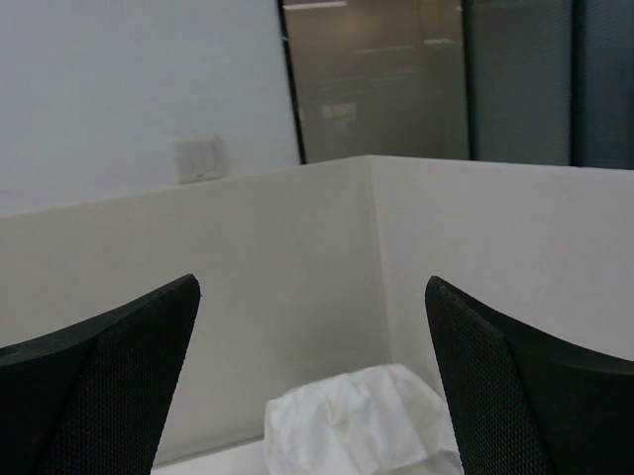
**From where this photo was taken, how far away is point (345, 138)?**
115.0 centimeters.

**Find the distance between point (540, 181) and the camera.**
36.1 centimeters.

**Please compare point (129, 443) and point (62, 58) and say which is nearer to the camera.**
Point (129, 443).

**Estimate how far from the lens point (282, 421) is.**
57.5 centimeters.

